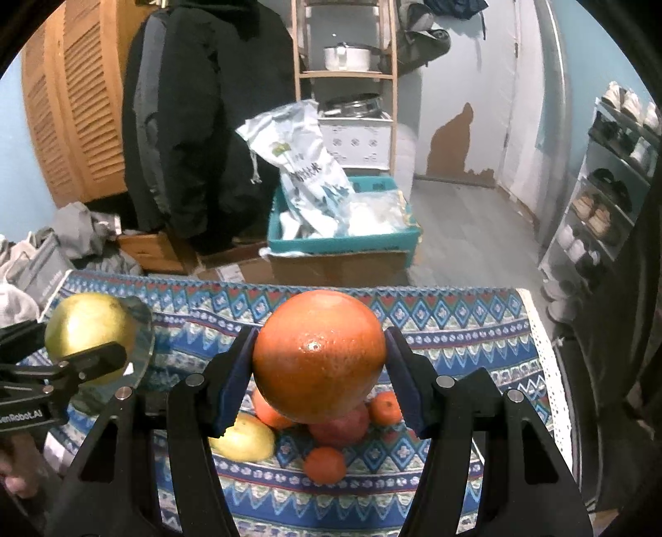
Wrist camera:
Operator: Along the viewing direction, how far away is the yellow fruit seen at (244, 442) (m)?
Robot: 0.209 metres
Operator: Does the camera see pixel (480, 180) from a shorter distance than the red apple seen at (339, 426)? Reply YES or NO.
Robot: NO
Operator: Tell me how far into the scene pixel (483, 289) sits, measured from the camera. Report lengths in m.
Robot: 0.374 metres
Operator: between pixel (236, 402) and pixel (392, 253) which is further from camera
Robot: pixel (392, 253)
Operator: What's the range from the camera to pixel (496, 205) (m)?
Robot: 1.318 metres
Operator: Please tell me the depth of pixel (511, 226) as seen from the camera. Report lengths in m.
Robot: 1.157 metres
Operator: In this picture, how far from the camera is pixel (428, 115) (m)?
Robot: 1.252 metres
